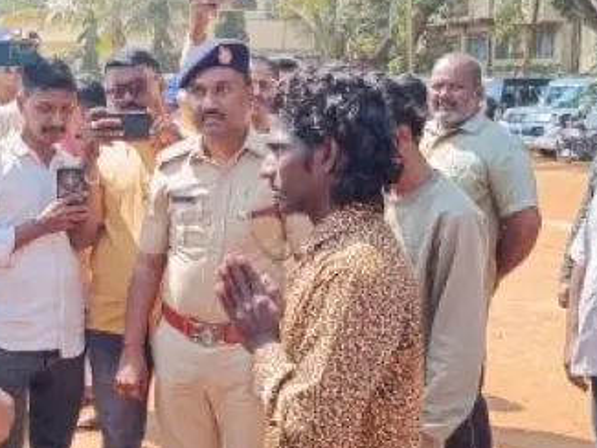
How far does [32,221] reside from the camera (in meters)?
4.05

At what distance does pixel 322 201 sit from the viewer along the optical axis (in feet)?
8.70

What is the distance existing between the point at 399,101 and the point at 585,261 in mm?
1746

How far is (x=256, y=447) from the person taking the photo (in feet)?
12.8

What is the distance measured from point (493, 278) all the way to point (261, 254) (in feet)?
4.57

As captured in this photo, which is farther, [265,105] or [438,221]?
[265,105]

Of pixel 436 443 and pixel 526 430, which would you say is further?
pixel 526 430

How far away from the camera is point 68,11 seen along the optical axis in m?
45.2

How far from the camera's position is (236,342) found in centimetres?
382

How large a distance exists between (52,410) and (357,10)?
35845 mm

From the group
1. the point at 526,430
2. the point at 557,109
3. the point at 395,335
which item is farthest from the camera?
the point at 557,109

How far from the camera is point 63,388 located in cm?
423

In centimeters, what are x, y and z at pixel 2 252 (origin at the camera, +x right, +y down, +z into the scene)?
(-103, 10, 395)

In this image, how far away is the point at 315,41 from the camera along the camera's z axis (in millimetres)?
44650

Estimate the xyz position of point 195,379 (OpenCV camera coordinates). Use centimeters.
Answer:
(-35, 52, 386)

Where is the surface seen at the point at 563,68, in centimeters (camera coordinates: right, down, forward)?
(935, -552, 4232)

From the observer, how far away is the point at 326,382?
2.47 m

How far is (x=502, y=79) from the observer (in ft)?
100

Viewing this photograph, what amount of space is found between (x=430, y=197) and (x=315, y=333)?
1.28 meters

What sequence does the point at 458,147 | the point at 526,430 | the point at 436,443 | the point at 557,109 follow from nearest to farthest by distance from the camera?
the point at 436,443 < the point at 458,147 < the point at 526,430 < the point at 557,109

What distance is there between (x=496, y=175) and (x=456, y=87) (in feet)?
1.39

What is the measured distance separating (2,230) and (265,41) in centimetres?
4890

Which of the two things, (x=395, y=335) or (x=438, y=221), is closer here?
(x=395, y=335)
